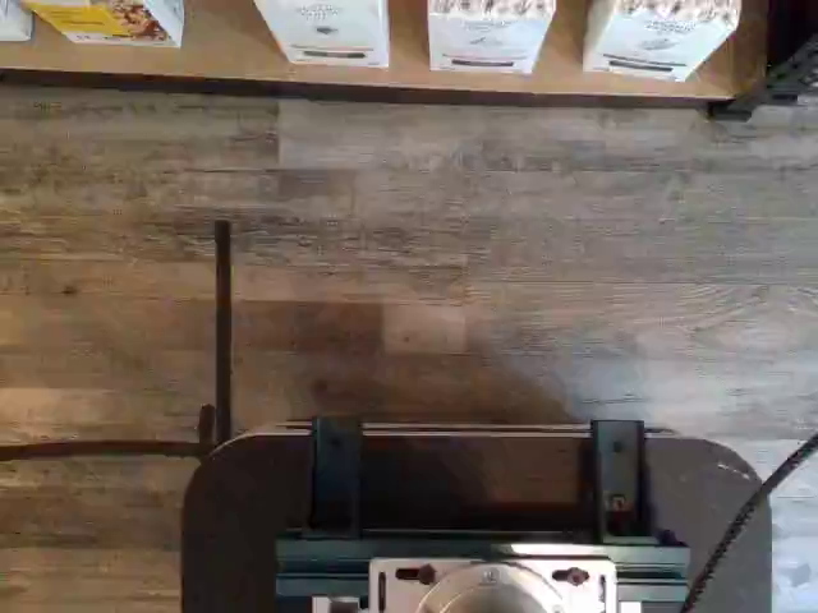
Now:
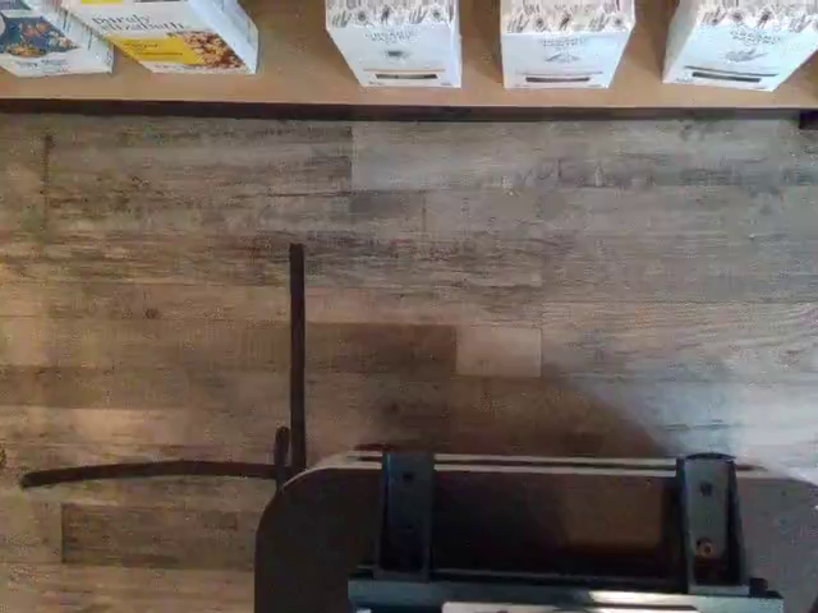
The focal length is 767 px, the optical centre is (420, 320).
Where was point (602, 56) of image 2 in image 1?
[525, 41]
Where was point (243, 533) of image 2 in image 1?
[168, 512]
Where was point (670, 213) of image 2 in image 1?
[587, 197]
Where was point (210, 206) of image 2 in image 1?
[132, 181]
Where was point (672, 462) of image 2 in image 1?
[588, 426]
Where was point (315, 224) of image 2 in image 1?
[241, 201]
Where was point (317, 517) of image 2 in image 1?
[245, 484]
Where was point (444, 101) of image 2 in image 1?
[371, 80]
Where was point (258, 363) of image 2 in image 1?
[183, 341]
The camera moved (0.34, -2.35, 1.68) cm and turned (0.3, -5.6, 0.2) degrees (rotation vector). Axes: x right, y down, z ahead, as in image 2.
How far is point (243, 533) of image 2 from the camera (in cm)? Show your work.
In image 1: (168, 512)
Lens distortion: small
With the camera's turn undone = (168, 512) rotated by (-0.3, 5.6, -0.2) degrees = (249, 512)
Disparity in y = 512 - 533 = -21 px
Pixels from centre = 512 - 320 = 192 px
Depth = (focal length * move down - pixels from centre * move ahead) / disparity = (767 * (-2.35) - 192 * 1.68) / (-21) = (-1802.45 - 322.56) / (-21) = -2125.01 / (-21) = 101.2 cm
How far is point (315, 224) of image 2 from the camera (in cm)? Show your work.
In image 1: (241, 201)
Lens distortion: small
With the camera's turn undone = (241, 201) rotated by (-0.3, 5.6, -0.2) degrees = (318, 208)
Disparity in y = 208 - 224 = -16 px
Pixels from centre = 208 - 320 = -112 px
Depth = (focal length * move down - pixels from centre * move ahead) / disparity = (767 * (-2.35) - (-112) * 1.68) / (-16) = (-1802.45 - (-188.16)) / (-16) = -1614.29 / (-16) = 100.9 cm
